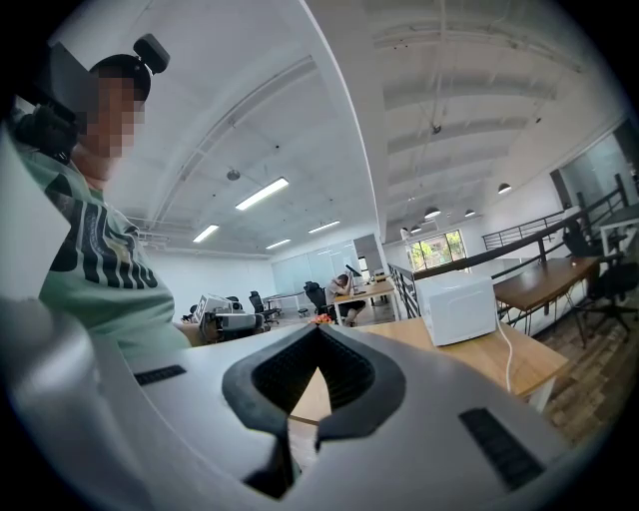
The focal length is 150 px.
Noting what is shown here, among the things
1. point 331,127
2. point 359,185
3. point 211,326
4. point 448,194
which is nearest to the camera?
point 211,326

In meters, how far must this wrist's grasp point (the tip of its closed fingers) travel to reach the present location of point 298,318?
4.90

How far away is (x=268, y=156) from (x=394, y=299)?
3.44 meters

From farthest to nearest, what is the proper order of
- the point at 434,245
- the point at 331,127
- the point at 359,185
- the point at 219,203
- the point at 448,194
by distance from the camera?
the point at 434,245 → the point at 448,194 → the point at 359,185 → the point at 219,203 → the point at 331,127

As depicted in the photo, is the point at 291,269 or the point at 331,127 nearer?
the point at 331,127

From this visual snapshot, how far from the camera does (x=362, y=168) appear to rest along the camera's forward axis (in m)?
3.63

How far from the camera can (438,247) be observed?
608.4cm

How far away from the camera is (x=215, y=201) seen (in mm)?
3379

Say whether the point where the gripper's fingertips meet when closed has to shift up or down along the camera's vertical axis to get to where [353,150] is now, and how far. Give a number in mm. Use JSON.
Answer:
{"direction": "up", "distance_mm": 2333}

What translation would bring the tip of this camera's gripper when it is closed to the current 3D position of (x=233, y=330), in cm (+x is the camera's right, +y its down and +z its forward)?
(-16.9, 10.1, 14.9)

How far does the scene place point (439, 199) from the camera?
5.54 m

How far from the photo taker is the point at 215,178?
2.66 meters

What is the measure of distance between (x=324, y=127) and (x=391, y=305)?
13.661 feet

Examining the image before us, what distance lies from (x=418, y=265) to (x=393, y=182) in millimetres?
4114

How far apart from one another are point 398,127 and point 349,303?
3666 millimetres

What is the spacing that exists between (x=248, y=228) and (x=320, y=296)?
13.660 ft

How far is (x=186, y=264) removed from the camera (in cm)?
381.5

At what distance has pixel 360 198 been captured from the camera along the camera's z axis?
529.5 centimetres

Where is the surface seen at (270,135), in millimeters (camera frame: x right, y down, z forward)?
(-892, -2034, 2146)

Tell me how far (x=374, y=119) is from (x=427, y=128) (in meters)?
3.05

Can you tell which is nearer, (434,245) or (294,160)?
(294,160)

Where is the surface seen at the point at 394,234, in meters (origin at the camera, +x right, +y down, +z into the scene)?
(3.466, -0.910, 6.762)

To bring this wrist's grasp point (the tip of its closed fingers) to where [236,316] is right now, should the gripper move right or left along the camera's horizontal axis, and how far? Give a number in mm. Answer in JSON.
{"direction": "left", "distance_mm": 157}

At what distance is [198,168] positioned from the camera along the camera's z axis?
2229mm

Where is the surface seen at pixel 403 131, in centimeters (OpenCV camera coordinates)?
(174.7, -260.4, 247.4)

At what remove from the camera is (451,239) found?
5911 millimetres

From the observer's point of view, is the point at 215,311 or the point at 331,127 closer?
the point at 215,311
